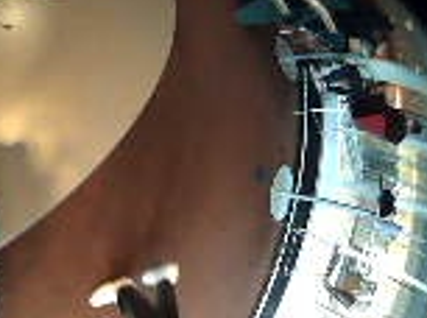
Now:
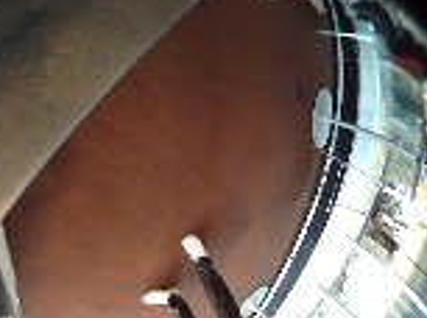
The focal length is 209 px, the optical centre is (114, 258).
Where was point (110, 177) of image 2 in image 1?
[87, 236]
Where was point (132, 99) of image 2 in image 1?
[111, 177]
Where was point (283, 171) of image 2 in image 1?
[241, 241]
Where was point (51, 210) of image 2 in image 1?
[36, 255]
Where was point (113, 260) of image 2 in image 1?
[82, 308]
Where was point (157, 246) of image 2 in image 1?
hidden
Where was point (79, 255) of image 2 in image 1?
[53, 298]
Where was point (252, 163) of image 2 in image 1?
[210, 233]
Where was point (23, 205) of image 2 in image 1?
[14, 247]
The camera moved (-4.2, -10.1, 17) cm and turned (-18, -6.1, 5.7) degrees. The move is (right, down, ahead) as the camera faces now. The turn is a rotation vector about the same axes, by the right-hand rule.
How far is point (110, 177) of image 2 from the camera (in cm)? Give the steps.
Same point in image 1: (87, 236)
Lens distortion: small
With the camera's turn undone = (87, 236) rotated by (18, 6.1, -5.7) degrees = (103, 168)
Shift in y = 168 - 177 = -9 px, too small to triangulate
Estimated depth ≈ 87.8 cm
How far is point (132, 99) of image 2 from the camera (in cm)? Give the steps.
Same point in image 1: (111, 177)
Lens distortion: too large to triangulate
Estimated depth ≈ 71.7 cm
